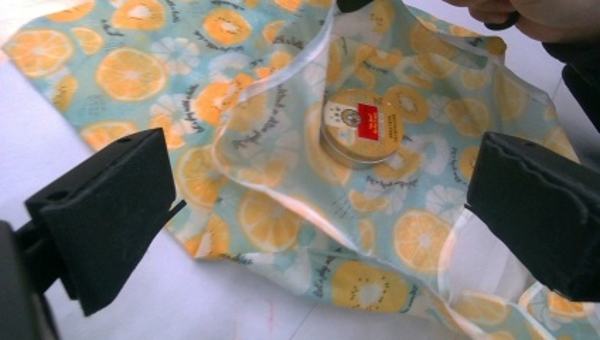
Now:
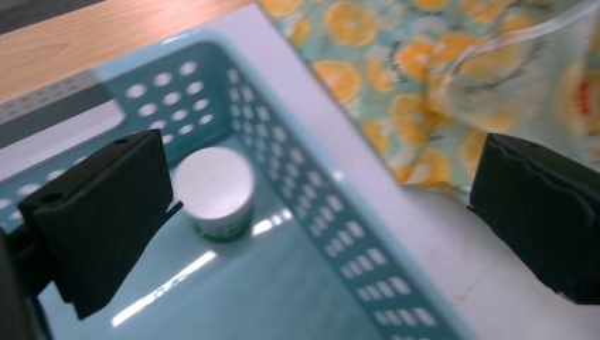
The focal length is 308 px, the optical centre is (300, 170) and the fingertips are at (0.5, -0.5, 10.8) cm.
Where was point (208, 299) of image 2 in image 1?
out of view
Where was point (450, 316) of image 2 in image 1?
out of view
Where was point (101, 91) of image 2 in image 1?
out of view
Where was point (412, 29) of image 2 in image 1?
[210, 69]
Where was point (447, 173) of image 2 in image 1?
[226, 243]
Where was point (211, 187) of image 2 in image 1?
out of view
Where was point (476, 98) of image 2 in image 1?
[246, 151]
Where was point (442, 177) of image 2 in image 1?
[221, 249]
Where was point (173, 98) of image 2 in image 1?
out of view
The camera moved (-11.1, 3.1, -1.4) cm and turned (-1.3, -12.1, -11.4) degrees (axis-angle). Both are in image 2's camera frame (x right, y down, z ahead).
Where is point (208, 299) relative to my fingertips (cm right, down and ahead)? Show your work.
In image 1: out of view, so can't triangulate
Depth by eye ≈ 18.2 cm
Right of the camera = (x - centre x) × depth / focal length = (208 - 300) × 18.2 / 308 = -5.4 cm
Down from the camera = (y - centre y) × depth / focal length = (299 - 170) × 18.2 / 308 = 7.6 cm
From the fingertips = (right, down, depth) - fingertips = (-5.4, 7.6, 18.2) - (0.5, -0.5, 10.8) = (-5.9, 8.1, 7.4) cm
Would closing now pinch that exact spot? no
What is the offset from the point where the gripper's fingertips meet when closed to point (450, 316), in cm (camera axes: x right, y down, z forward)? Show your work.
In image 1: out of view, so can't triangulate
Depth by eye ≈ 11.5 cm
Right of the camera = (x - centre x) × depth / focal length = (450 - 300) × 11.5 / 308 = 5.6 cm
Down from the camera = (y - centre y) × depth / focal length = (316 - 170) × 11.5 / 308 = 5.5 cm
From the fingertips = (right, down, depth) - fingertips = (5.6, 5.5, 11.5) - (0.5, -0.5, 10.8) = (5.1, 6.0, 0.7) cm
Would closing now pinch that exact spot? no
